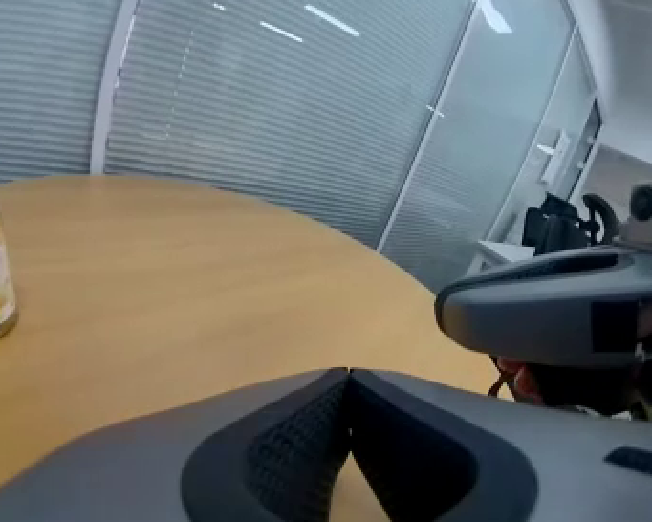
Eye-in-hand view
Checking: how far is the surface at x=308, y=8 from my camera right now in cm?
62.6 cm
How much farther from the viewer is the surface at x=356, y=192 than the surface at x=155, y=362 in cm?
80.9 cm
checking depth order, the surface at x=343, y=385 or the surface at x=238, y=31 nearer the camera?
The surface at x=343, y=385
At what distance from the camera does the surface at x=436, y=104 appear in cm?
101.5 cm
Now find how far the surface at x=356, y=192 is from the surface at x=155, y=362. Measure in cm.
93.6 cm
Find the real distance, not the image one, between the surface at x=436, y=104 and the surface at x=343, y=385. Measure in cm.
122.1 cm
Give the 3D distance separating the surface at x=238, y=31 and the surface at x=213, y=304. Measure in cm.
68.0 cm
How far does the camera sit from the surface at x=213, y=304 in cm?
37.8 cm
